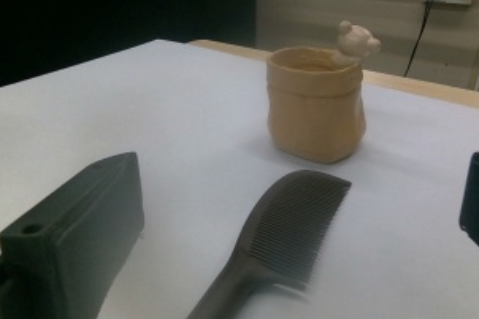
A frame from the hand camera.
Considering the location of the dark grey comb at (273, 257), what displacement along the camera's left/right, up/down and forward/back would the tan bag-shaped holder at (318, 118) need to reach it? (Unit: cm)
3.5 left, 8.6 down and 6.4 back

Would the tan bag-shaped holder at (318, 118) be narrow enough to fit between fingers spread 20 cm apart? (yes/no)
Yes.

